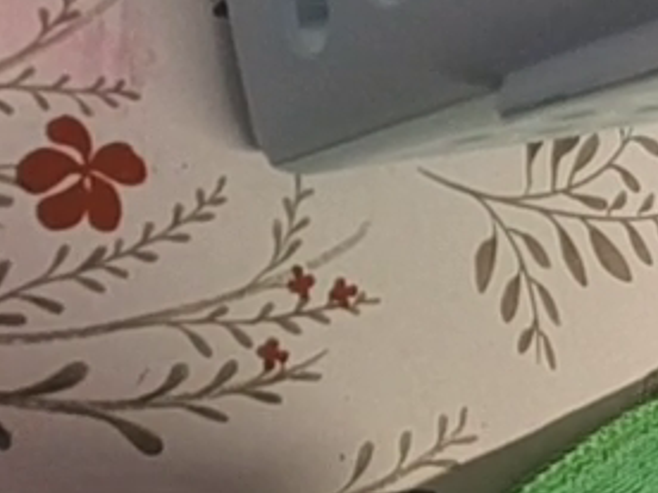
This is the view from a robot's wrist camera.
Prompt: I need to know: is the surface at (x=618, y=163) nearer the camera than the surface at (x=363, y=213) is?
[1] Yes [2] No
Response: 2

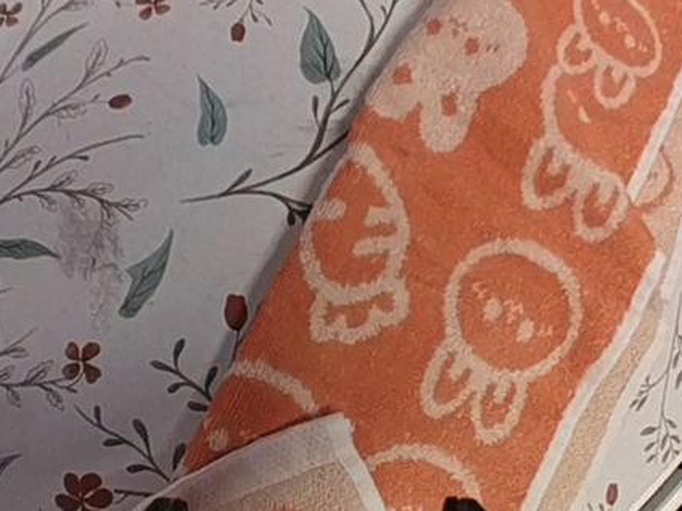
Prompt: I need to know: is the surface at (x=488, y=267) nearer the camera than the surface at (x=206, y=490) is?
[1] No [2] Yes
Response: 1

